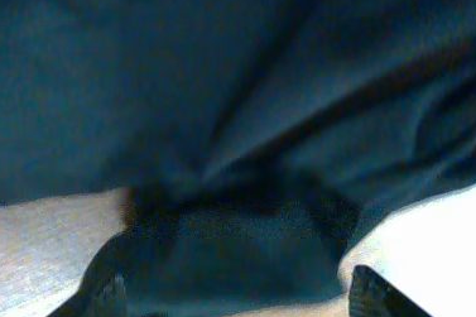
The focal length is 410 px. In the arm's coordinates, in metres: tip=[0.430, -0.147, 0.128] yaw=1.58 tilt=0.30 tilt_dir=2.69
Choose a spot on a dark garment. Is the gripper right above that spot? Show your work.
Dark garment: at (375, 56)
Where the gripper would land: (207, 161)
Gap right in the picture ≈ 0.091 m
Gap up in the picture ≈ 0.056 m
Picture right, in the arm's axes = (cos(yaw), sin(yaw)) = (cos(1.58), sin(1.58)) = (-0.009, 1.000)
Picture up, in the arm's axes = (-sin(yaw), cos(yaw)) = (-1.000, -0.009)
Move = gap right × picture right + gap up × picture up = 0.091 × (-0.009, 1.000) + 0.056 × (-1.000, -0.009) = (-0.057, 0.090) m
New position = tip + move = (0.430, -0.147) + (-0.057, 0.090) = (0.373, -0.057) m
Length of the move = √((-0.057)² + 0.090²) = 0.107 m
Lined up (within 0.02 m)? 0.107 ≥ 0.02, so no
